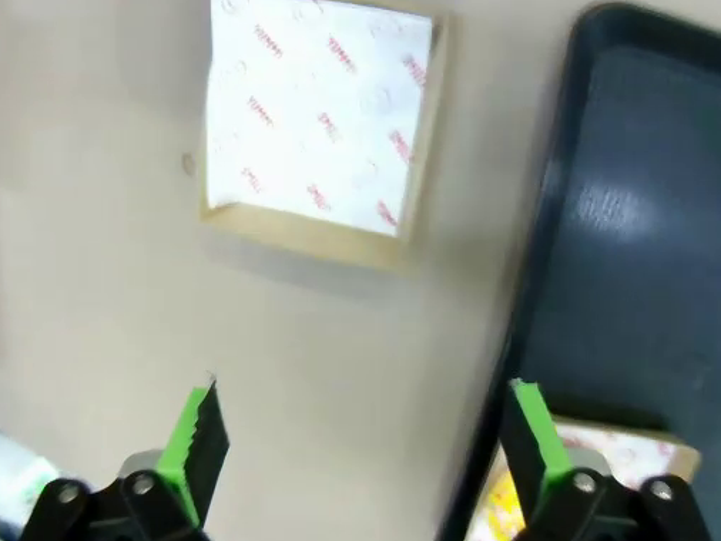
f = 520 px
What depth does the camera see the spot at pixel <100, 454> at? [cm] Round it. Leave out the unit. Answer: 44
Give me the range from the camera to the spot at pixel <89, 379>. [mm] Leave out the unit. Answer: 415
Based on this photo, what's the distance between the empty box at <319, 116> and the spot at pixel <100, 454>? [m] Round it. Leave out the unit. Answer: 0.39
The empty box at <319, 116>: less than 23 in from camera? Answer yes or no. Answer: yes
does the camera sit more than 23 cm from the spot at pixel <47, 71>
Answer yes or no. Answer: yes
